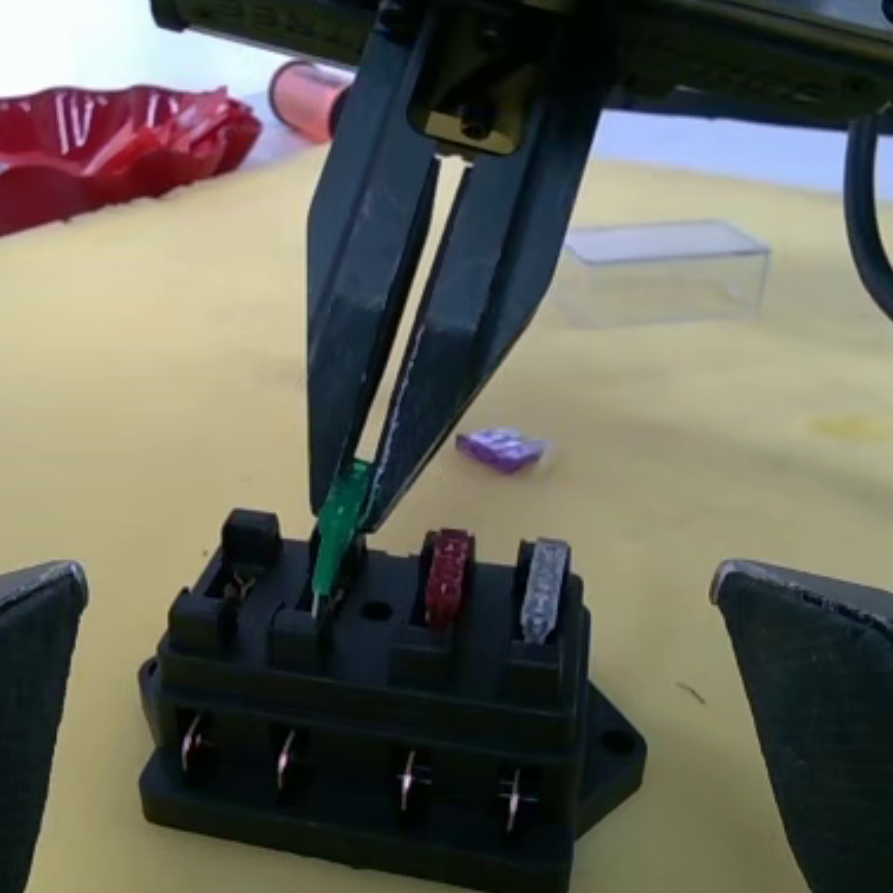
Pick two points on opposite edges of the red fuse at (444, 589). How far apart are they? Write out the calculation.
Real size ≈ 1.6 cm
Edge pixels: (438, 629), (453, 531)
Size in pixels = √((453 - 438)² + (629 - 531)²) = 99 px
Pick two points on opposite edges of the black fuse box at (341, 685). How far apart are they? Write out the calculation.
Real size ≈ 8.0 cm
Edge pixels: (159, 650), (643, 744)
Size in pixels = √((643 - 159)² + (744 - 650)²) = 493 px
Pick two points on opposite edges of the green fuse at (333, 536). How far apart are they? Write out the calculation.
Real size ≈ 2.3 cm
Edge pixels: (312, 601), (359, 460)
Size in pixels = √((359 - 312)² + (601 - 460)²) = 149 px
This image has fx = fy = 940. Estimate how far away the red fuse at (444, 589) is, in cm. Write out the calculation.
Depth = focal length · real size / size in pixels = 940 · 1.6 / 99 = 15.2 cm
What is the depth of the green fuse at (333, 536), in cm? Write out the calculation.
Depth = focal length · real size / size in pixels = 940 · 2.3 / 149 = 14.5 cm
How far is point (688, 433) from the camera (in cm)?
25.6
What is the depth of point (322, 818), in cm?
14.2
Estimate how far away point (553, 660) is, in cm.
13.0
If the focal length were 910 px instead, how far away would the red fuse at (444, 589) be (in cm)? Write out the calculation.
Depth = focal length · real size / size in pixels = 910 · 1.6 / 99 = 14.7 cm
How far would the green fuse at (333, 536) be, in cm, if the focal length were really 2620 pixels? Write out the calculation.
Depth = focal length · real size / size in pixels = 2620 · 2.3 / 149 = 40.4 cm
